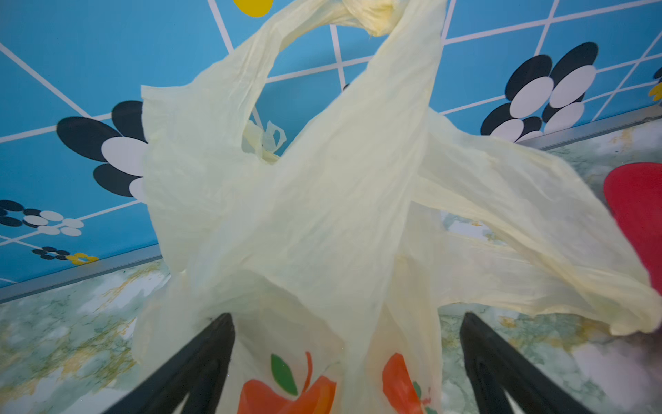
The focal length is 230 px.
Query: Of the two, the spot at column 175, row 187 and the spot at column 214, row 379, which is closest to the camera?
Result: spot at column 214, row 379
Query: Depth to the spot at column 377, row 109, please. (Unit: cm) A rough figure will do.
Result: 7
Query: What depth would a depth sensor at the camera report for the spot at column 139, row 33 in cm? A rough figure will do.
Result: 19
Query: What's the depth to the spot at column 89, row 239 in cm? A rough figure will do.
Result: 34
Query: I want to know how far the spot at column 175, row 187 is from the spot at column 139, row 33. (Unit: cm) A rough figure will do.
Result: 16
Query: If you stretched a string from the spot at column 214, row 379 straight to the spot at column 89, row 239, how long would it be in cm? A rough figure will do.
Result: 42
